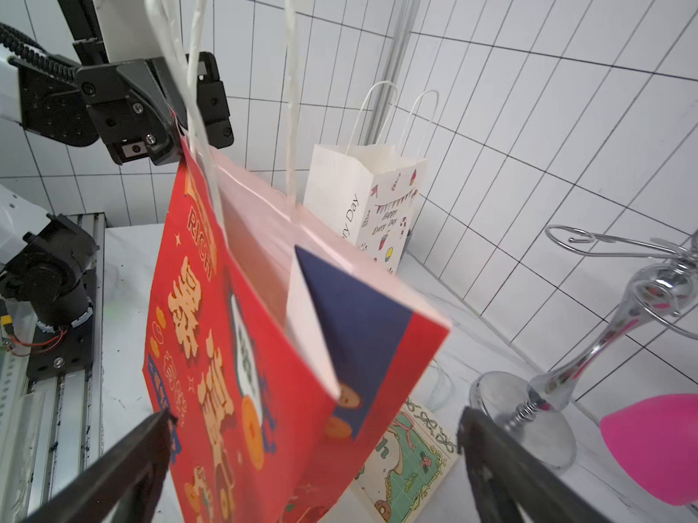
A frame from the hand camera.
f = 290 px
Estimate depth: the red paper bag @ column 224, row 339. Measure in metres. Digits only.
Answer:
0.120
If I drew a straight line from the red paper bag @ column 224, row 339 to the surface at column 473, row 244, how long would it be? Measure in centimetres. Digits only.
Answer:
68.6
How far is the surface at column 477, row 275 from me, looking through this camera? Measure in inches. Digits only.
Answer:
28.3
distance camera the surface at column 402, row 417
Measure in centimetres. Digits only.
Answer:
44.6
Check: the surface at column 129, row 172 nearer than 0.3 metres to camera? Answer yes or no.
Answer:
no
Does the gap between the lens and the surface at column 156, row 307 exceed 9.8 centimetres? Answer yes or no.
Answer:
yes
